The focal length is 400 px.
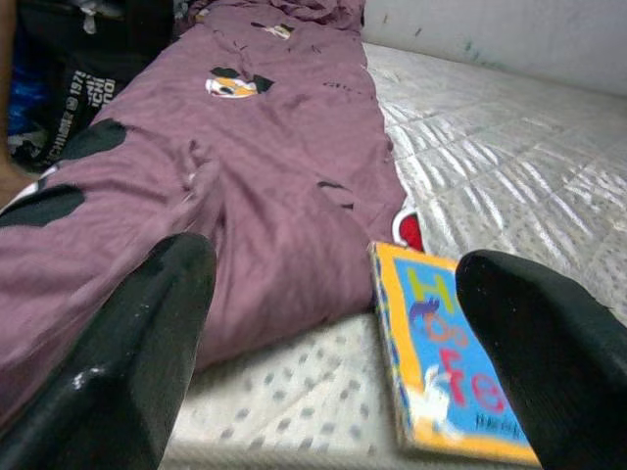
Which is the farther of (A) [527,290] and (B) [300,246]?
(B) [300,246]

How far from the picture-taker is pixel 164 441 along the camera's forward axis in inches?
2.89

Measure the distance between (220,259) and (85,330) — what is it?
7.32 inches

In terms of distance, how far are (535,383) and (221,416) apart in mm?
205

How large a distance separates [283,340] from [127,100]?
43.7cm

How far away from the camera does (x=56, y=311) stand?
189mm

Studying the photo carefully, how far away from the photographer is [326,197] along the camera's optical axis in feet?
1.168

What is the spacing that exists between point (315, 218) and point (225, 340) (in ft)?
0.399

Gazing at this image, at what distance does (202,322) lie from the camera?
95 mm

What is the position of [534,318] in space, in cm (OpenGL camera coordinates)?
(4.0, -1.5, -7.3)

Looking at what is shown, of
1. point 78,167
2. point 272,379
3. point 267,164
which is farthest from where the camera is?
point 267,164

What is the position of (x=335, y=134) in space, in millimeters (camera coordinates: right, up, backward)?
(28, 142, -561)

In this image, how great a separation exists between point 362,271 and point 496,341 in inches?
9.39

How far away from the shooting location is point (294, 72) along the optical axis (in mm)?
765

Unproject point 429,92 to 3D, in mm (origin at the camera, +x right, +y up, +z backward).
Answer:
(271, 339, -942)

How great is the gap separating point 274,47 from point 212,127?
47.4 cm

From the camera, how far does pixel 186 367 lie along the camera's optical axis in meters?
0.084

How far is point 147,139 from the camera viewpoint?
1.462ft

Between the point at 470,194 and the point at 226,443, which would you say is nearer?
the point at 226,443

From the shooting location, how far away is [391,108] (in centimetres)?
78.6

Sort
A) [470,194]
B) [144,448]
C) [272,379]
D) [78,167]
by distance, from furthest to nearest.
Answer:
1. [470,194]
2. [78,167]
3. [272,379]
4. [144,448]

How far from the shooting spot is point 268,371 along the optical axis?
267 millimetres

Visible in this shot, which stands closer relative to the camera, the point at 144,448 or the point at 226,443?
the point at 144,448
